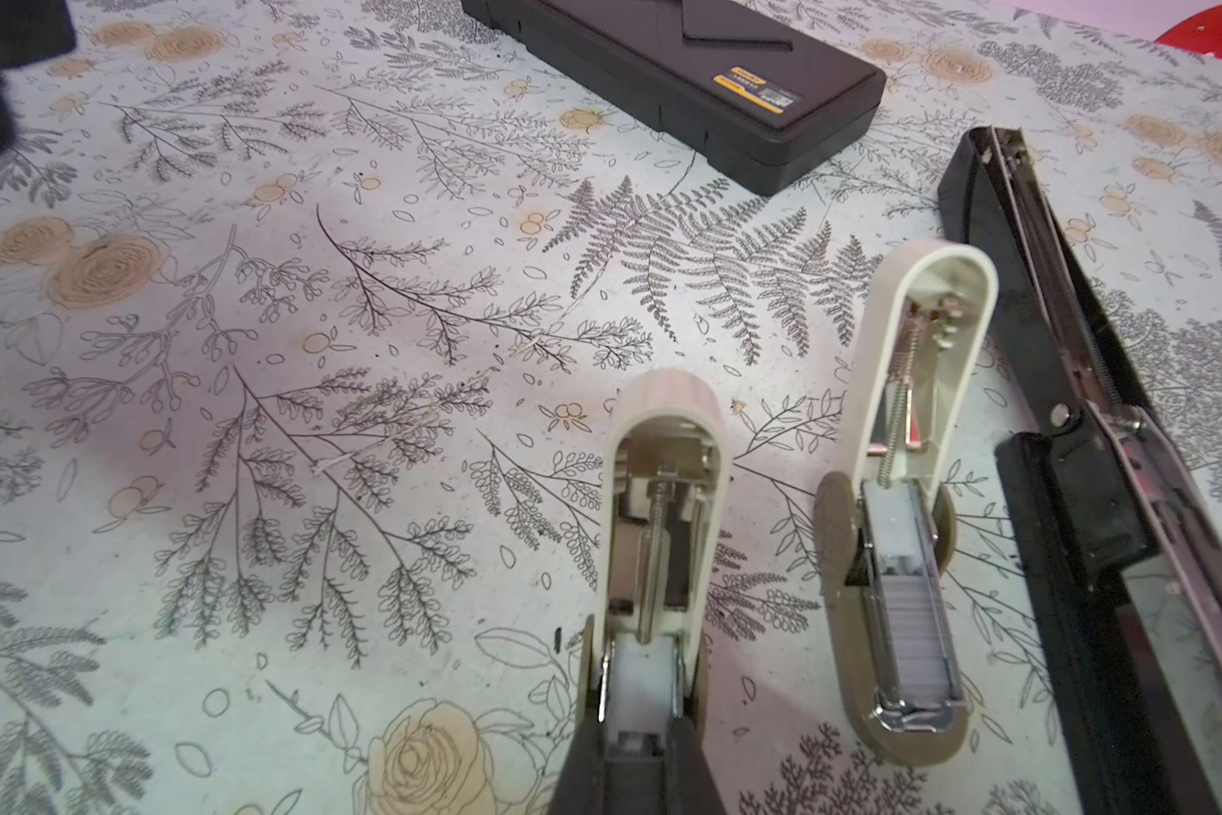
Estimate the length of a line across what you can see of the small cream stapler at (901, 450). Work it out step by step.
True span: about 10.9 cm
Opposite edges: (882, 756), (915, 241)
Apparent span = sqrt((915 - 882)^2 + (756 - 241)^2) = 516 px
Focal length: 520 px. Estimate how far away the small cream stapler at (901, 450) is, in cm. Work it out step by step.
Distance = focal length * true span / apparent span = 520 * 10.9 / 516 = 11.0 cm
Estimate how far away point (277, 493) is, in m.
0.156
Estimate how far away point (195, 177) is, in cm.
23.3
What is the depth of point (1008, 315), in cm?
18.1
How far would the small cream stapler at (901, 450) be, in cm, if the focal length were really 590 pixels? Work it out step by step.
Distance = focal length * true span / apparent span = 590 * 10.9 / 516 = 12.5 cm
